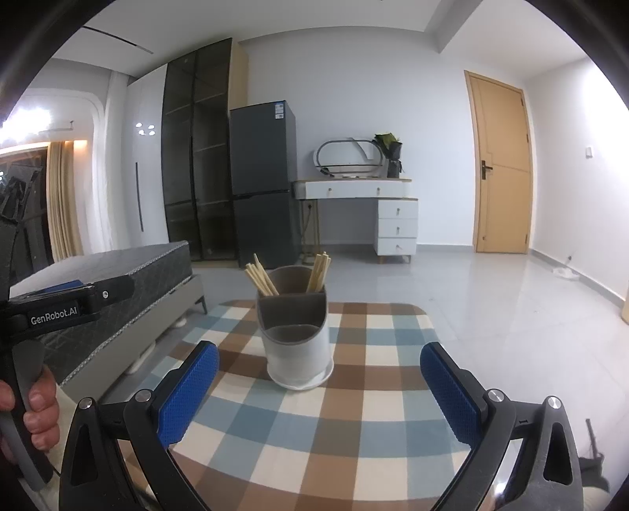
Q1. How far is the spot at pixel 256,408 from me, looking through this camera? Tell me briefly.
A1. About 32 cm.

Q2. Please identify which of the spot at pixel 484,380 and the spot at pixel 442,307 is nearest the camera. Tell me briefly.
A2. The spot at pixel 484,380 is the nearer one.

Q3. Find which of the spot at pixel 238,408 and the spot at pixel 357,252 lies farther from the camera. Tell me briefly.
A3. I'd go with the spot at pixel 357,252.

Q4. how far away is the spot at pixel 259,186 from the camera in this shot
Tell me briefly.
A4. Estimated at 176 cm.

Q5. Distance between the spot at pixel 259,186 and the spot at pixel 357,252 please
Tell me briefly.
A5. My estimate is 113 cm.

